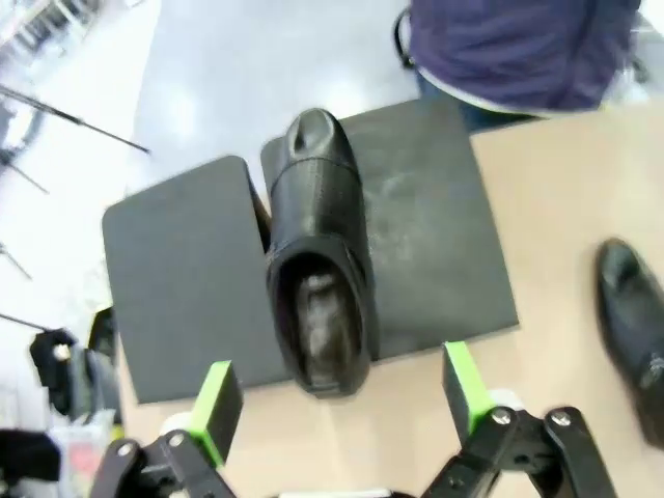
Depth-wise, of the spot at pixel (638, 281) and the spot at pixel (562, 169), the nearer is the spot at pixel (638, 281).
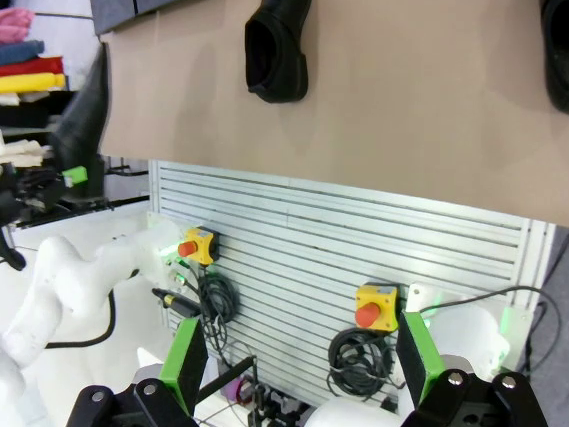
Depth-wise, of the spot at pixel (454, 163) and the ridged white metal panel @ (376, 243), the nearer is the spot at pixel (454, 163).
